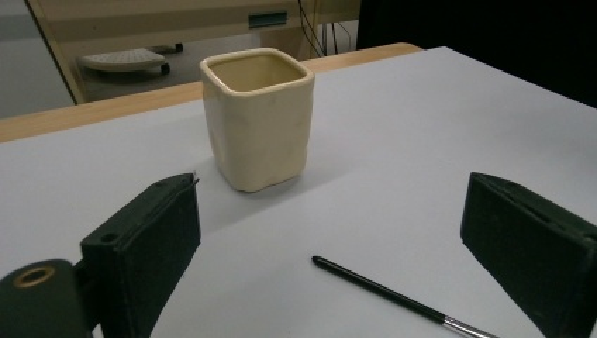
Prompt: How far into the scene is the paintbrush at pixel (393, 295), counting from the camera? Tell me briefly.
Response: I'd say 22.4 centimetres.

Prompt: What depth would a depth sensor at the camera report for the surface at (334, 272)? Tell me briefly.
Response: Maybe 23.8 centimetres.

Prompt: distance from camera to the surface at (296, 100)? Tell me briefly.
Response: It's 24.8 centimetres away.

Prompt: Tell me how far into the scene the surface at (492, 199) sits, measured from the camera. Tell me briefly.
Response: Roughly 8.1 centimetres from the viewpoint.

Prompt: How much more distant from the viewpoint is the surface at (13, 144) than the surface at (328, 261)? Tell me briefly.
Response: Something like 8.5 centimetres.

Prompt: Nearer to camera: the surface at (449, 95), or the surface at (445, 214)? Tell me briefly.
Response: The nearer one is the surface at (445, 214).

